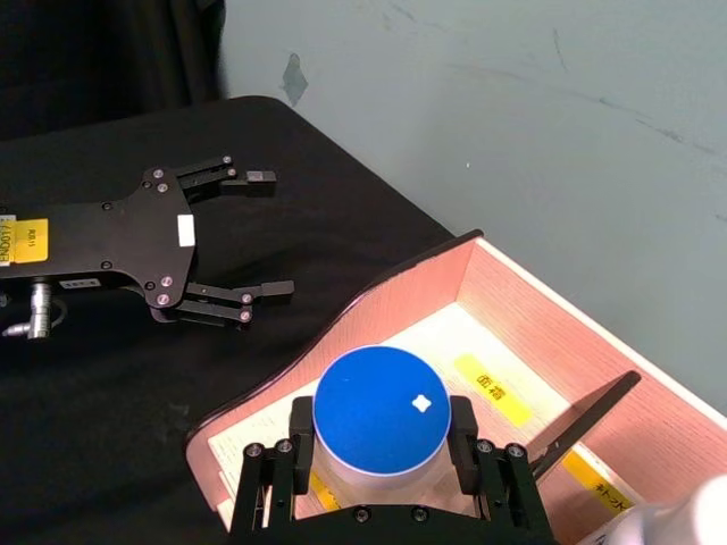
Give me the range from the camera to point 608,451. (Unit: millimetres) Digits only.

238

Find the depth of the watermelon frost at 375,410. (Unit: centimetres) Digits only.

14.7

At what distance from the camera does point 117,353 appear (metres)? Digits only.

0.345

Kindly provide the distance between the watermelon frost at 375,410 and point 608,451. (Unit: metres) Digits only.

0.165

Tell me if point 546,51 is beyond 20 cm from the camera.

yes

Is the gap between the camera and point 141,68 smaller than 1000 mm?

yes

